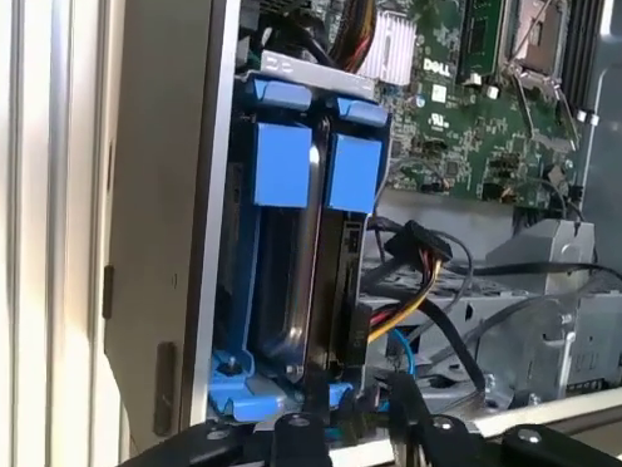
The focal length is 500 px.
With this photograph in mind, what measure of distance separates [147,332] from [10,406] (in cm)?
15.5

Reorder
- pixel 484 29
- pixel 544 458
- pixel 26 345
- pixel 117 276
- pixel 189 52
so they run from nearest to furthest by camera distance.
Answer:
pixel 544 458 < pixel 189 52 < pixel 117 276 < pixel 26 345 < pixel 484 29

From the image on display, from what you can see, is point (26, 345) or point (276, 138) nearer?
point (276, 138)

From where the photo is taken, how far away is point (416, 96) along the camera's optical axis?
0.357 meters

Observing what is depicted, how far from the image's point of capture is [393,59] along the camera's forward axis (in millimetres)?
335

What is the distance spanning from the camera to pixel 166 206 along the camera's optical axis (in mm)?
172

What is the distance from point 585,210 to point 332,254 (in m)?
0.376

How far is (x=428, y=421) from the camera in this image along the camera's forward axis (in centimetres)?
11.6

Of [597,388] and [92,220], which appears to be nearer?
[92,220]

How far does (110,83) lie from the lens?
11.26 inches

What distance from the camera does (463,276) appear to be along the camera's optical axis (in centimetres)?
36.6

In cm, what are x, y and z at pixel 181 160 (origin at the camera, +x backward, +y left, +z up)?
(-15.7, 4.1, 2.3)

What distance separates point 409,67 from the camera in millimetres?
342

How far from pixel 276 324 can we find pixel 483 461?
0.356 feet

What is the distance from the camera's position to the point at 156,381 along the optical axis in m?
0.156

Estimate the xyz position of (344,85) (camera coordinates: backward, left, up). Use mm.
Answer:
(-172, -12, 51)

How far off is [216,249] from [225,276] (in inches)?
3.25

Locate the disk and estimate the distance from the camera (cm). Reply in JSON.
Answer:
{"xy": [290, 288], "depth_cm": 18.5}
